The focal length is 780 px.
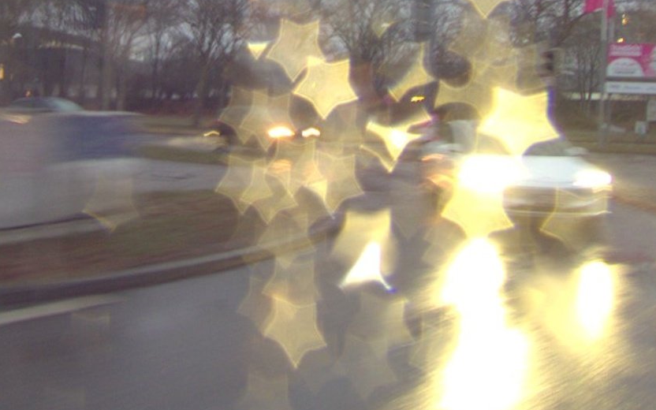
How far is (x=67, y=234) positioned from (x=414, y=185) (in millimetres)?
10046

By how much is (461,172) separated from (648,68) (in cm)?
2778

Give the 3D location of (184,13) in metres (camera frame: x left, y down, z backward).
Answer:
(7.87, -10.25, -42.45)

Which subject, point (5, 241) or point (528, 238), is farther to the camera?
point (528, 238)

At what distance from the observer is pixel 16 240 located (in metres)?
7.09

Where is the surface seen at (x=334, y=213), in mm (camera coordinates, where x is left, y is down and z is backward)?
(-58, 105, -11337)

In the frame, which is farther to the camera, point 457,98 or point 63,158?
point 457,98

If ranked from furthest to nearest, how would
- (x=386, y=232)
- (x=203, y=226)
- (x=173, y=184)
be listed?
(x=173, y=184), (x=386, y=232), (x=203, y=226)

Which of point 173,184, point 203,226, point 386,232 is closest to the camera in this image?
point 203,226

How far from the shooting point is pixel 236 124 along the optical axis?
25.2 metres

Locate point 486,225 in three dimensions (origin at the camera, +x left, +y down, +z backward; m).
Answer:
(-2.08, 0.24, -11.55)

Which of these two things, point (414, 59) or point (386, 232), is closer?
point (386, 232)

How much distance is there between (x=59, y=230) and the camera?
25.5 ft

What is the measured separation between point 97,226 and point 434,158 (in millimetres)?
8246

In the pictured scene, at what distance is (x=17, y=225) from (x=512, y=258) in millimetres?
7004

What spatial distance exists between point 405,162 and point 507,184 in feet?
35.9

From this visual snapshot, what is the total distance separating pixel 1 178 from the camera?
7.04 meters

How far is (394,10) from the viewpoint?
65450 mm

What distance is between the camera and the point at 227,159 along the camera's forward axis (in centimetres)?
2082

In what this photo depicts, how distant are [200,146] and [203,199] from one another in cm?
1291

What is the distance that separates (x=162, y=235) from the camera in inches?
320

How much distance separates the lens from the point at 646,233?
11296mm

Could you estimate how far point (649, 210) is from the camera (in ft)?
45.9
